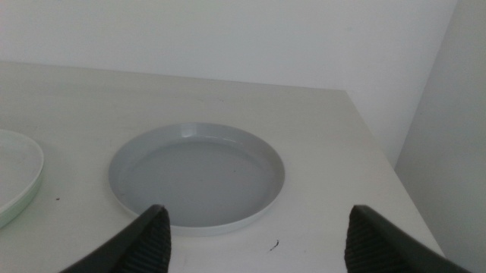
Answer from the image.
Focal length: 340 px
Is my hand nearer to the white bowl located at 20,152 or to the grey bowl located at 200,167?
the grey bowl
